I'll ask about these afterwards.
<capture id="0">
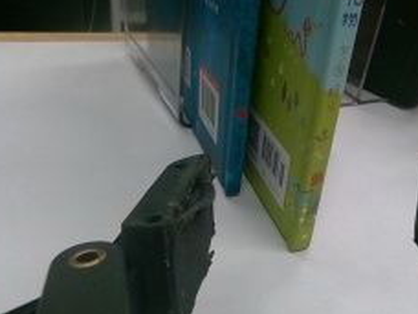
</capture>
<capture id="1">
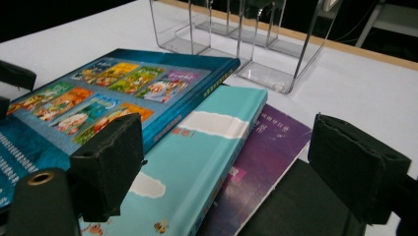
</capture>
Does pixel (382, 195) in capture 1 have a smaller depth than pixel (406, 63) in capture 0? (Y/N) Y
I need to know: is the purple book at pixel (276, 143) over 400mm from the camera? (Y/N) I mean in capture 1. N
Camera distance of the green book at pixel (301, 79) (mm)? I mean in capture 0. 177mm
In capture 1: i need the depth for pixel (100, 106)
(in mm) 195mm
